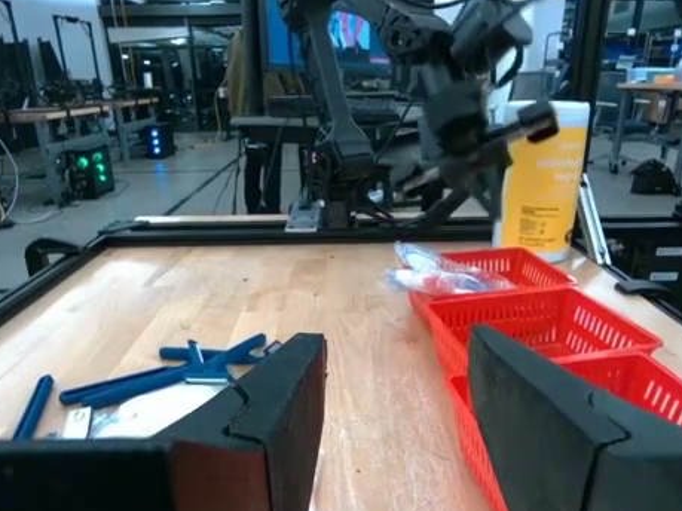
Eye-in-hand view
Operator: my fingertips and the dark blue thin-handled stick at <30, 418>, less than 70 cm apart? Answer yes or no.
Robot: yes
Operator: lateral delta fingertips to the basket at <556, 320>
[cm] Reply in plain English.
Robot: Approximately 18.2 cm to the right.
Operator: Still short of the basket at <556, 320> after the jaws advance 60 cm straight ahead? Answer yes or no.
Robot: no
